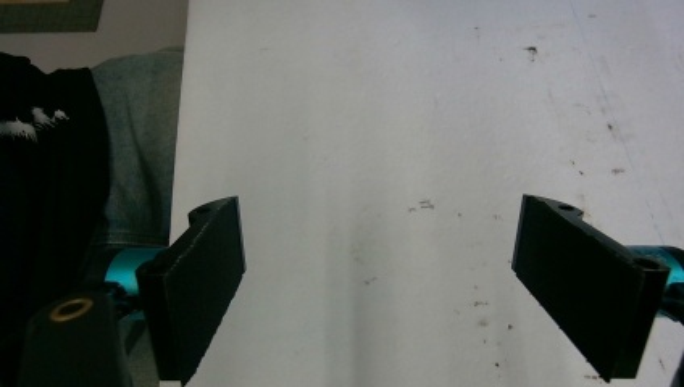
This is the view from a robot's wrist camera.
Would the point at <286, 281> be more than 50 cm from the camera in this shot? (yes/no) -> No
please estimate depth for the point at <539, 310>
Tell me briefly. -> The distance from the camera to the point at <539, 310> is 19.9 cm.
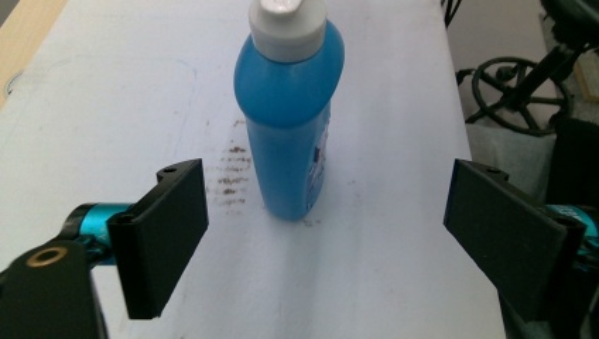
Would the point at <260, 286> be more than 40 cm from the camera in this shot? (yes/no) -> No
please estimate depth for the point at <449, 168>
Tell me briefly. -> The distance from the camera to the point at <449, 168> is 30.8 cm.
